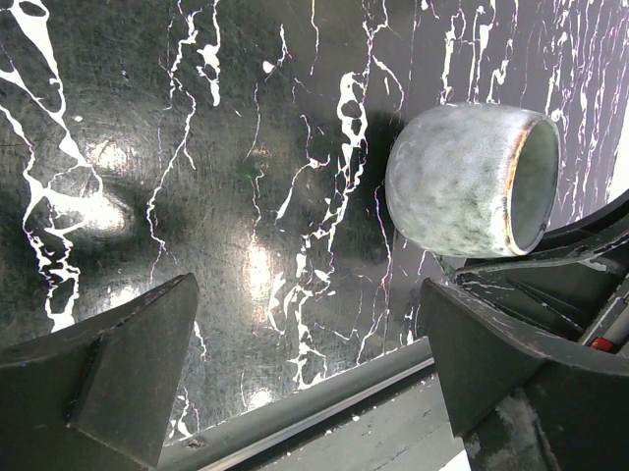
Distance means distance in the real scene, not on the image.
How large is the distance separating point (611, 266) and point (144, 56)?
0.237 metres

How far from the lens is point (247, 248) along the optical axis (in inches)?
8.15

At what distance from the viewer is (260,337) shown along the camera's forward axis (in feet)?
0.735

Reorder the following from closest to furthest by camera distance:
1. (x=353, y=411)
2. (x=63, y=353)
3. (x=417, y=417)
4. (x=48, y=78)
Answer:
(x=63, y=353) < (x=48, y=78) < (x=353, y=411) < (x=417, y=417)

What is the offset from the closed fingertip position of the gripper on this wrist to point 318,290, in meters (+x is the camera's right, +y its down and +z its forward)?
(0.004, 0.014, 0.097)

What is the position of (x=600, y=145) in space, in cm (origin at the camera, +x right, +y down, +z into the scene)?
(39.6, -13.1, 52.8)

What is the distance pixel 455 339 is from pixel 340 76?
0.552 ft

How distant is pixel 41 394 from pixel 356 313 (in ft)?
0.736

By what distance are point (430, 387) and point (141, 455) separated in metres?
0.310

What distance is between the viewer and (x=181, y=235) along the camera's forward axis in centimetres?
18.3

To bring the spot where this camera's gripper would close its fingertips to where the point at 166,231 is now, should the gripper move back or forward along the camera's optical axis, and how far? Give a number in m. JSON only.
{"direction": "forward", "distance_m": 0.029}

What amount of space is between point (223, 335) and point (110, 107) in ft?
0.404

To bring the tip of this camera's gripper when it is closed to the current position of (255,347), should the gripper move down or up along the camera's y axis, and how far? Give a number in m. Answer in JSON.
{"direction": "down", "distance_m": 0.044}

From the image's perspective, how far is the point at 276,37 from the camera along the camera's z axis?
0.637ft

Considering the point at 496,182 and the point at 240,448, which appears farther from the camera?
the point at 240,448

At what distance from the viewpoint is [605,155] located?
55.1 cm

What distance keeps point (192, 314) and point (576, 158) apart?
0.522 metres

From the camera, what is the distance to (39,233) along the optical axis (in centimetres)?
14.8

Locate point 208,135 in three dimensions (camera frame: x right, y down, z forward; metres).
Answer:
(-0.051, -0.049, 0.182)

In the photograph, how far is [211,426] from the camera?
0.701 feet

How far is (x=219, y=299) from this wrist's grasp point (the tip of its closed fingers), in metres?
0.073

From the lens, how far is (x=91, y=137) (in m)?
0.152

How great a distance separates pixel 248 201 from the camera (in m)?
0.202

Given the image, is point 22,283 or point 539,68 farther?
point 539,68

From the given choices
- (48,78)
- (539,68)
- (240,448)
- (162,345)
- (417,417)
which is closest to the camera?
(162,345)

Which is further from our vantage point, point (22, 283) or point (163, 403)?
point (22, 283)

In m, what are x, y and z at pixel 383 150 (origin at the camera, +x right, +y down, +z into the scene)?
(0.046, -0.060, 0.259)
